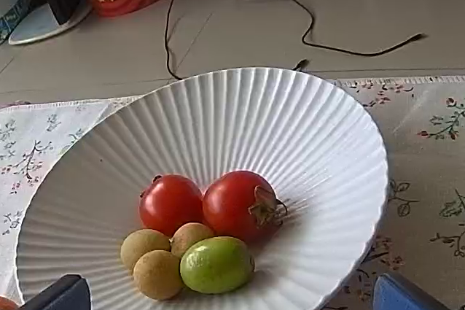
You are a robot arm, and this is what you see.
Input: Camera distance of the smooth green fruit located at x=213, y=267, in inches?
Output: It's about 9.6 inches away.
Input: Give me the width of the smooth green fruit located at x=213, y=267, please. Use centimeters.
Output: 3.5 centimeters, roughly.
